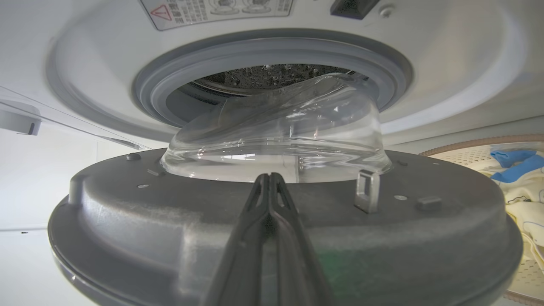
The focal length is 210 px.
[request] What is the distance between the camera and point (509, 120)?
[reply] Around 27.4 cm.
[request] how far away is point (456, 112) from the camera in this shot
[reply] I'd say 26.8 cm.
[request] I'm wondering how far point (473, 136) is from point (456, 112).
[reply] I get 14.9 cm.
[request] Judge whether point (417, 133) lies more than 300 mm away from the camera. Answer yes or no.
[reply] yes
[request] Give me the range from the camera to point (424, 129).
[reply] Estimated at 39.9 cm.
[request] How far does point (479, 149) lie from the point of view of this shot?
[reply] Its depth is about 35.4 cm.
